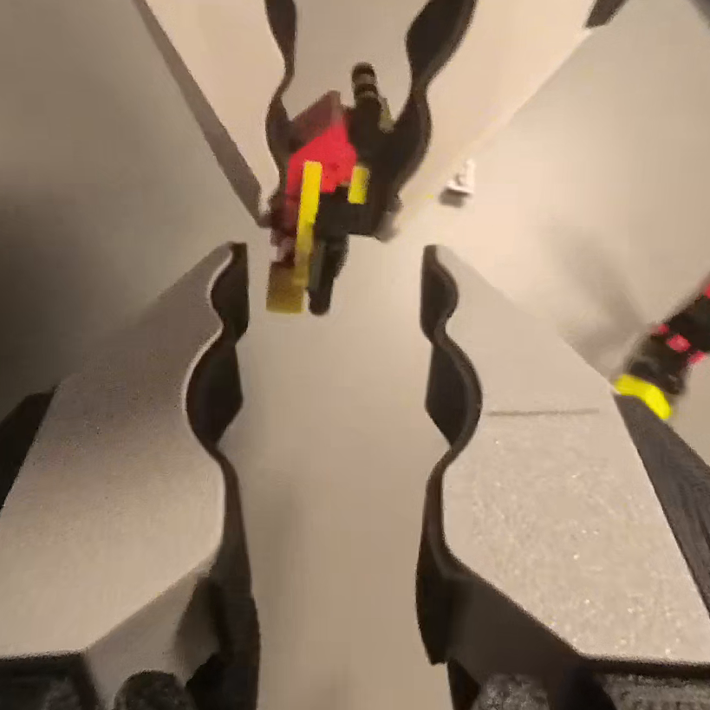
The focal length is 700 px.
| the long assembly at (x=703, y=324) camera range | 202 millimeters. |
| the spot at (x=198, y=453) camera range | 85 millimeters. |
| the spot at (x=556, y=257) camera range | 229 millimeters. |
| the spot at (x=520, y=413) camera range | 92 millimeters. |
| the spot at (x=162, y=167) camera range | 210 millimeters. |
